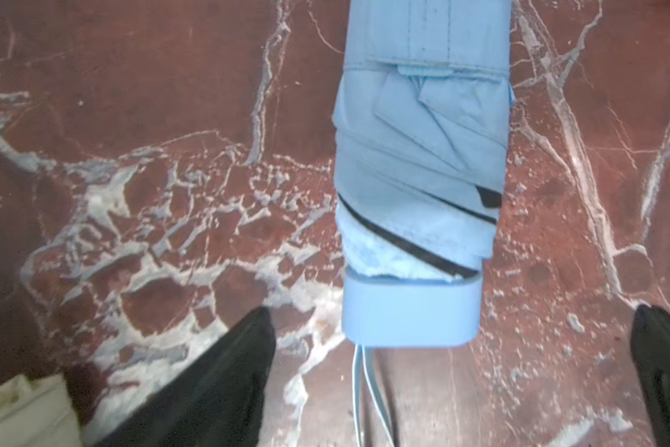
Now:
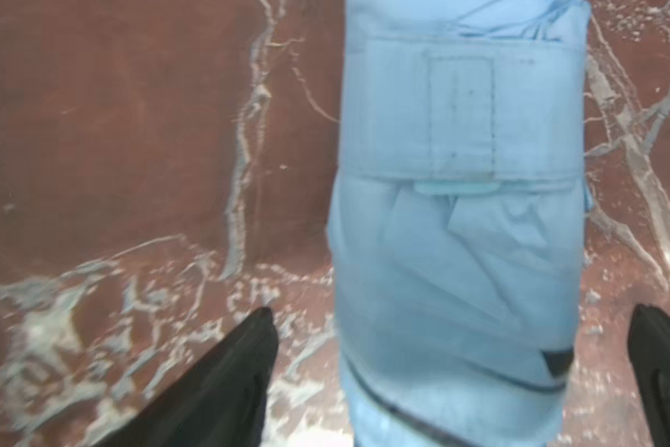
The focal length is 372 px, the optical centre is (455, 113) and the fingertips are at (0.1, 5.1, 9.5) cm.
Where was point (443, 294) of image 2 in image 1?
[413, 144]
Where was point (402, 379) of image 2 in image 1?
[384, 205]
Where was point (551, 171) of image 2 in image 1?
[485, 65]
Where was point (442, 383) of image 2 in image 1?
[411, 208]
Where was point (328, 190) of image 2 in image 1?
[333, 95]
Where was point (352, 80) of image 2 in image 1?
[357, 8]
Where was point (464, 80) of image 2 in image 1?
[431, 3]
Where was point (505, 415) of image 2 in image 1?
[453, 231]
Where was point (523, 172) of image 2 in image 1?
[467, 64]
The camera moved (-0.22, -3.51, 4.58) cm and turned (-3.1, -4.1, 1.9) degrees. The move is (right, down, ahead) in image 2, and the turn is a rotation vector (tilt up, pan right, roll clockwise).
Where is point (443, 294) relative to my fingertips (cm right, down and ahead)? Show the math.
Same point in image 1: (413, 144)
Lens distortion: small
Corrected for the turn = (413, 144) rotated by (3.1, 4.1, -1.9) degrees = (441, 125)
Disparity in y = 125 - 294 = -169 px
Pixels from centre = 125 - 113 = 12 px
Depth = (focal length * move down - pixels from centre * move ahead) / disparity = (372 * (-3.51) - 12 * 4.58) / (-169) = (-1305.72 - 54.96) / (-169) = -1360.68 / (-169) = 8.1 cm
Right of the camera: about -0.3 cm
Down from the camera: about 3.7 cm
From the fingertips = (right, down, depth) - fingertips = (-0.3, 3.7, 8.1) - (0.1, 5.1, 9.5) = (-0.4, -1.4, -1.4) cm
Would the fingertips close on that exact spot? no
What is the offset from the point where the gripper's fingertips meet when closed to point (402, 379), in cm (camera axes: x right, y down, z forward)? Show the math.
Same point in image 1: (384, 205)
Lens distortion: small
Corrected for the turn = (384, 205) rotated by (3.1, 4.1, -1.9) degrees = (415, 185)
Disparity in y = 185 - 379 = -194 px
Pixels from centre = 185 - 113 = 72 px
Depth = (focal length * move down - pixels from centre * move ahead) / disparity = (372 * (-3.51) - 72 * 4.58) / (-194) = (-1305.72 - 329.76) / (-194) = -1635.48 / (-194) = 8.4 cm
Right of the camera: about -1.2 cm
Down from the camera: about 5.6 cm
From the fingertips = (right, down, depth) - fingertips = (-1.2, 5.6, 8.4) - (0.1, 5.1, 9.5) = (-1.3, 0.5, -1.1) cm
Would the fingertips close on that exact spot? yes
